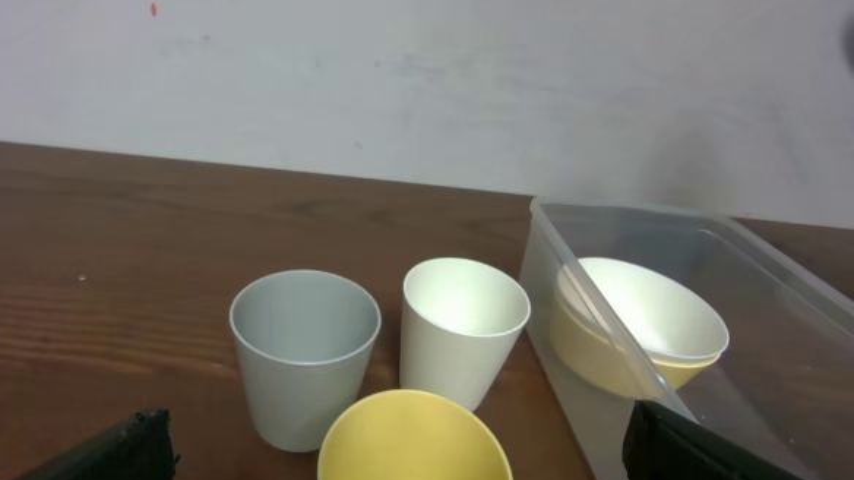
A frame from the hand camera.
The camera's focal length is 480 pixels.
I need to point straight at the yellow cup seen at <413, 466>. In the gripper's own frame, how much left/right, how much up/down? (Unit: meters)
right 0.012 meters / down 0.115 meters
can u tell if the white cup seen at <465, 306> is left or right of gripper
right
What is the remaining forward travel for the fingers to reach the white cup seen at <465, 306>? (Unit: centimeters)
around 20.5 centimeters
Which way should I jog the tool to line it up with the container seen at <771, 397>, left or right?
right
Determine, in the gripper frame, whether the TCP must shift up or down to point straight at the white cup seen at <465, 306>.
down
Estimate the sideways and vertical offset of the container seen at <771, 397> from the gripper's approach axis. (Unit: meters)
right 0.279 meters / down 0.168 meters
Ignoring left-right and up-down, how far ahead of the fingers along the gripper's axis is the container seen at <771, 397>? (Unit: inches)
around 7.7 inches
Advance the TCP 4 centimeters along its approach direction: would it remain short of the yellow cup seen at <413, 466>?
yes
